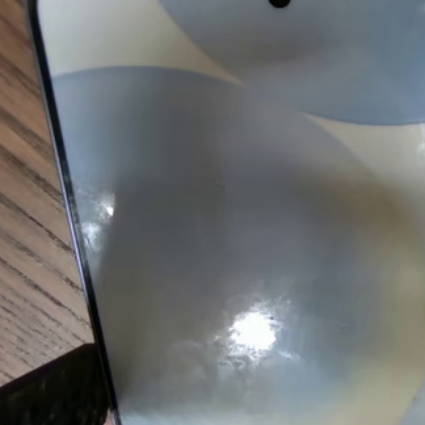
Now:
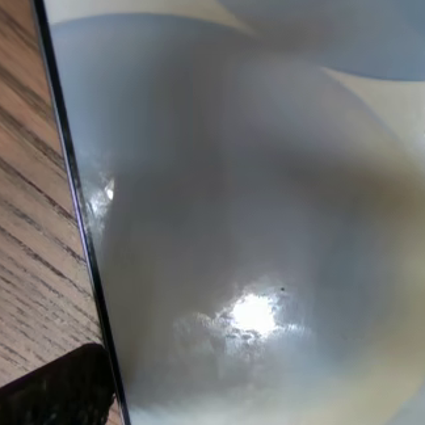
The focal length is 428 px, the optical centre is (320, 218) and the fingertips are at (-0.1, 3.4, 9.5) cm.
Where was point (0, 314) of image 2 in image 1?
[1, 342]
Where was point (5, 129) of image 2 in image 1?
[9, 168]
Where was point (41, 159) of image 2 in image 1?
[41, 195]
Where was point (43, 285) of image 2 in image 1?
[43, 314]
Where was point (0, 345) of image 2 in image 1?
[0, 372]
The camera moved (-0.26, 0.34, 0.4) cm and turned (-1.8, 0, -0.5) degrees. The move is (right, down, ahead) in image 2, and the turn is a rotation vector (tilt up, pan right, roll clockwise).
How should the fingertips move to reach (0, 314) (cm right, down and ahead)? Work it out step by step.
Same point in image 1: (1, 342)
Lens distortion: small
Without the rotation = (1, 342) rotated by (1.8, 0, 0.5) degrees = (3, 325)
Disparity in y = 325 - 314 = 11 px
Pixels from centre = 325 - 218 = 107 px
Depth = (focal length × move down - pixels from centre × move ahead) / disparity = (428 × 0.34 - 107 × 0.4) / 11 = (145.52 - 42.8) / 11 = 102.72 / 11 = 9.3 cm
Right of the camera = (x - centre x) × depth / focal length = (0 - 320) × 9.3 / 428 = -7.0 cm
Down from the camera = (y - centre y) × depth / focal length = (314 - 218) × 9.3 / 428 = 2.1 cm
From the fingertips = (right, down, depth) - fingertips = (-7.0, 2.1, 9.3) - (-0.1, 3.4, 9.5) = (-6.9, -1.3, -0.2) cm
Would the fingertips close on that exact spot? no
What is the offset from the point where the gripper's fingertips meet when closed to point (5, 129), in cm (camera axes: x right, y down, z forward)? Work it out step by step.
Same point in image 1: (9, 168)
Lens distortion: small
Without the rotation = (9, 168) rotated by (1.8, 0, 0.5) degrees = (8, 152)
Disparity in y = 152 - 129 = 23 px
Pixels from centre = 152 - 218 = -66 px
Depth = (focal length × move down - pixels from centre × move ahead) / disparity = (428 × 0.34 - (-66) × 0.4) / 23 = (145.52 - (-26.4)) / 23 = 171.92 / 23 = 7.5 cm
Right of the camera = (x - centre x) × depth / focal length = (5 - 320) × 7.5 / 428 = -5.5 cm
Down from the camera = (y - centre y) × depth / focal length = (129 - 218) × 7.5 / 428 = -1.6 cm
From the fingertips = (right, down, depth) - fingertips = (-5.5, -1.6, 7.5) - (-0.1, 3.4, 9.5) = (-5.4, -5.0, -2.0) cm
Would the fingertips close on that exact spot? no
